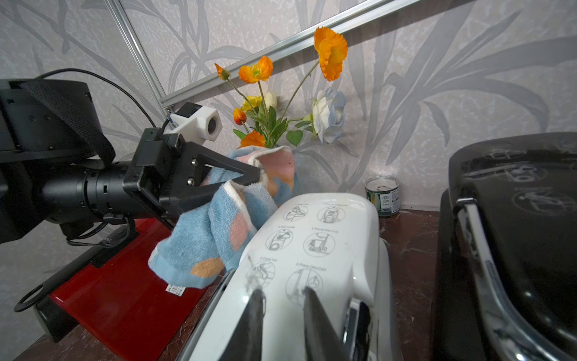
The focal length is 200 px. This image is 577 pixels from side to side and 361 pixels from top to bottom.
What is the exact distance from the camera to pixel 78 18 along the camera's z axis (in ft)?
1.94

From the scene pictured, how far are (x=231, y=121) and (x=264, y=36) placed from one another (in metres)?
0.27

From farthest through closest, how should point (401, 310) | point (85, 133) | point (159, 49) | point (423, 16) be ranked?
1. point (159, 49)
2. point (423, 16)
3. point (401, 310)
4. point (85, 133)

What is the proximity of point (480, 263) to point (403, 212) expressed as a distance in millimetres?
401

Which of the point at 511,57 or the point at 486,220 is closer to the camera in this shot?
the point at 486,220

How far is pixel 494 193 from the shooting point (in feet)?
0.43

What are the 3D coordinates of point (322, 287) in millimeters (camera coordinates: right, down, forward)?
(21, 51, 106)

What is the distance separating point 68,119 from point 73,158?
0.03 metres

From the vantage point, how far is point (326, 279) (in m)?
0.11

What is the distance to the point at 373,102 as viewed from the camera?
0.44m

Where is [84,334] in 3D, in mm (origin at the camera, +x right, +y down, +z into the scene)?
(-459, 330, 471)

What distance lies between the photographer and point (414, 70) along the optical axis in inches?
15.08

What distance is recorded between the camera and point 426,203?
0.48 m

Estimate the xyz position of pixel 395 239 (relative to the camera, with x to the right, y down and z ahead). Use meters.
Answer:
(0.236, 0.111, 0.419)

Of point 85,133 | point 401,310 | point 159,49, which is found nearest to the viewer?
point 85,133

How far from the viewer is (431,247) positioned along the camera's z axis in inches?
14.98

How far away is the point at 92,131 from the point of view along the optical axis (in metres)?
0.18

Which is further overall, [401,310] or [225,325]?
[401,310]

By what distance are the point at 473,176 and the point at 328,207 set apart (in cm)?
11.1

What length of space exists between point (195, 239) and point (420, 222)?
45.4 cm

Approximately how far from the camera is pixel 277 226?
0.505 feet

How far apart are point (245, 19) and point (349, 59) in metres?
0.27

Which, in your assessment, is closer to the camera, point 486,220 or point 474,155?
point 486,220
